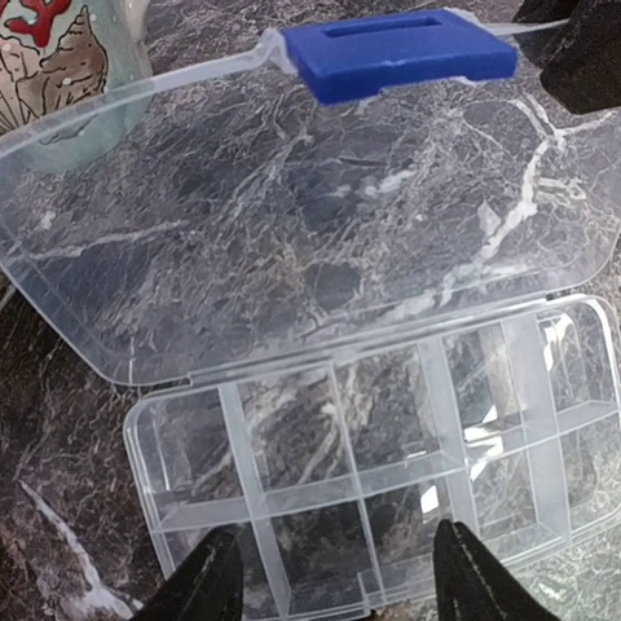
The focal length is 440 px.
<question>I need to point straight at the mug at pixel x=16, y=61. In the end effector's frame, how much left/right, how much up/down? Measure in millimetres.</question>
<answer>You'd move 100 mm to the left and 118 mm up.</answer>
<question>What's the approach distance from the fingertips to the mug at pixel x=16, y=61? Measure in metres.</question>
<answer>0.059 m or so.</answer>
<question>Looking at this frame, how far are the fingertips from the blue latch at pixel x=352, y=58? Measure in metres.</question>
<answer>I'd put it at 0.095 m.</answer>
